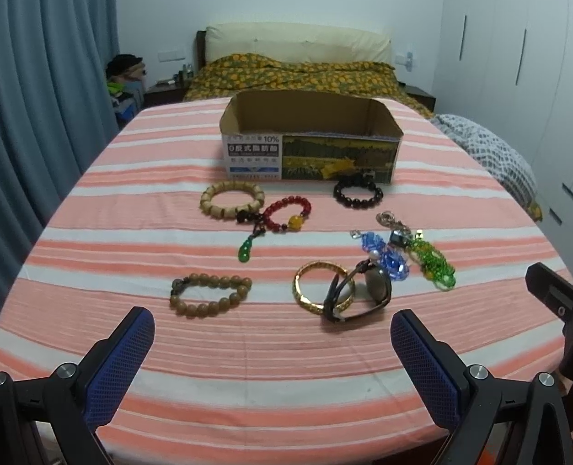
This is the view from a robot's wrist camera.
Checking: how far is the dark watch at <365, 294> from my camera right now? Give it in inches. 11.4 inches
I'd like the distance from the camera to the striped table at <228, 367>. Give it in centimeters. 22.5 centimeters
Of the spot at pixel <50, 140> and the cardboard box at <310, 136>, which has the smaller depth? The cardboard box at <310, 136>
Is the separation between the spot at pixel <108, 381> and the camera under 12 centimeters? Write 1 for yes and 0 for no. 1
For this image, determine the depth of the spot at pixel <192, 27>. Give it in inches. 75.4 inches
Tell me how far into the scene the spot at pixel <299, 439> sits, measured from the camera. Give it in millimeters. 179 millimeters
